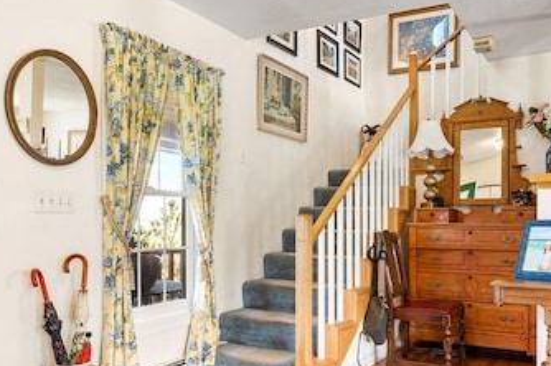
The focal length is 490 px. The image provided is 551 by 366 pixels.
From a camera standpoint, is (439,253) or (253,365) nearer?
(253,365)

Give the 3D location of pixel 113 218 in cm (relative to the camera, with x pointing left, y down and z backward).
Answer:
(88, 21, -287)

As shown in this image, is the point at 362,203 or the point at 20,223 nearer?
the point at 20,223

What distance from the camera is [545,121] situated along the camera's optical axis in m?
2.86

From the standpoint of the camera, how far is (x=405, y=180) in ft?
14.1

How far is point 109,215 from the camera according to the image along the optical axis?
2.87 metres

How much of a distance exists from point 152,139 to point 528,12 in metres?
2.67

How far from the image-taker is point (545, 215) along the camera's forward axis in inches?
102

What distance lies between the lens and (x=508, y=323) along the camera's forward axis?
344cm

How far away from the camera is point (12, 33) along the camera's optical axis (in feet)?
8.52

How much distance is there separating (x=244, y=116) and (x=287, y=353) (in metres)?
1.85

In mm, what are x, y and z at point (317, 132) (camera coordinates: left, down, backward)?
(-444, -492, -4901)

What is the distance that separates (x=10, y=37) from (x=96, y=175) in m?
0.76

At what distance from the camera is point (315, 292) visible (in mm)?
3294

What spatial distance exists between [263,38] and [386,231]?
1902 millimetres

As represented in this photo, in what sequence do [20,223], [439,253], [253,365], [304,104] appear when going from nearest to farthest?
[20,223] < [253,365] < [439,253] < [304,104]

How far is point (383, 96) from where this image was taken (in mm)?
5514

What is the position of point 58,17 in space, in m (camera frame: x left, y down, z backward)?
(1.09, -0.84, -2.80)

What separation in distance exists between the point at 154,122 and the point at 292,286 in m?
1.50

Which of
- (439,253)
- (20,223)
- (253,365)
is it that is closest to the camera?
(20,223)

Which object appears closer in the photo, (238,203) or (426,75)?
(238,203)

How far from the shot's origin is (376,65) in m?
5.58

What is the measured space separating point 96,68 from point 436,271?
280 centimetres
